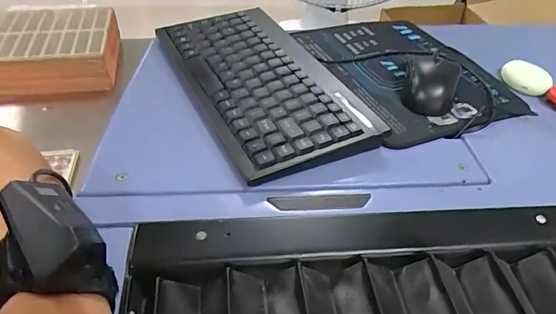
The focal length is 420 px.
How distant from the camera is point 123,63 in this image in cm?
103.3

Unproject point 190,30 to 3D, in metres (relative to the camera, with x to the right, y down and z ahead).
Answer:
(-0.109, -0.157, 0.528)

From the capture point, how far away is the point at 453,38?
0.612 m

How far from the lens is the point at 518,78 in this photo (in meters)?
0.550

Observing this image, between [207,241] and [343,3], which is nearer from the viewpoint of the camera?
[207,241]

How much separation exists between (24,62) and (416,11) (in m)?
1.002

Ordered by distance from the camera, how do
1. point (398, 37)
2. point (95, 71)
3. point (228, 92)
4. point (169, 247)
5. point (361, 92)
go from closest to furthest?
point (169, 247) → point (228, 92) → point (361, 92) → point (398, 37) → point (95, 71)

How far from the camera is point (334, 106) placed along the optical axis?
41.2 cm

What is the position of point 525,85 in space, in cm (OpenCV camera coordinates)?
(32.2, -9.3, 54.7)

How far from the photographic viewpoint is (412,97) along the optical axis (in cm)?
46.4

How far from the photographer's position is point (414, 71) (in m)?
0.486

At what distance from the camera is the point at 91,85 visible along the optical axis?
93.6 centimetres

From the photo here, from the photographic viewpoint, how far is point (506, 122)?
456 mm

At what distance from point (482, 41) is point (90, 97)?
0.795m

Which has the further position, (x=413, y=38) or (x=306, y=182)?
(x=413, y=38)

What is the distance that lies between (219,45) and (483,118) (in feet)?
0.999

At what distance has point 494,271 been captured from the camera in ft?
1.033

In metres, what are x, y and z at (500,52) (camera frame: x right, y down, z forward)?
(0.323, -0.152, 0.609)

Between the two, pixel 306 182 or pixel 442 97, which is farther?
pixel 442 97

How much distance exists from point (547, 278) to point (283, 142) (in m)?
0.231

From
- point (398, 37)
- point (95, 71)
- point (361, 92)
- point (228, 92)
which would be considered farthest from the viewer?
point (95, 71)

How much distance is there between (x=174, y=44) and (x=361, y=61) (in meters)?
0.234

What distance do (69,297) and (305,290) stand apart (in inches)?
5.83
